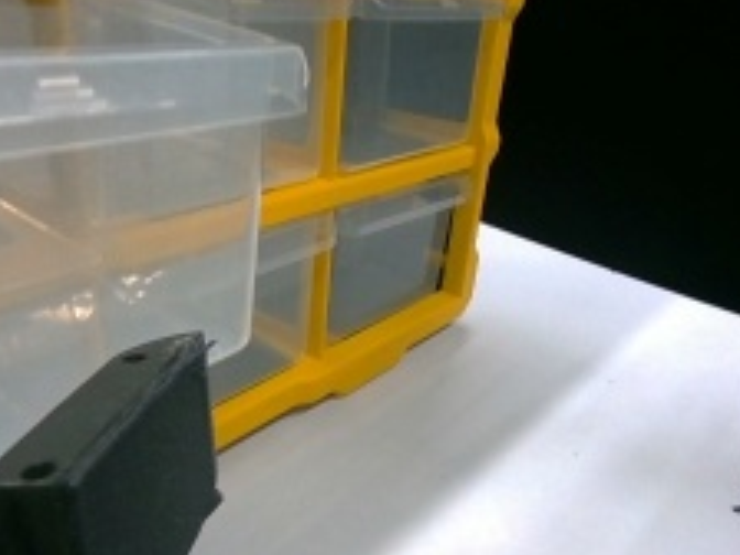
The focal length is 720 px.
(1) For this image, determine the depth of pixel (642, 407).
Solution: Around 40.5 cm.
(2) Report the depth value at pixel (298, 107).
Solution: Around 16.1 cm.
(3) Tell me the distance between pixel (642, 407) and pixel (130, 170).
Solution: Around 34.6 cm.
(4) From this vantage point, how far off is pixel (14, 292)?
Solution: Around 13.8 cm.
(5) please estimate depth for pixel (365, 510)
Solution: Around 31.1 cm.
(6) How far does pixel (130, 170) lie from the point of view of this shot?
Solution: Around 14.5 cm.
(7) Would you say pixel (332, 24) sits under 10 cm away from the camera? True or false?
Solution: False.
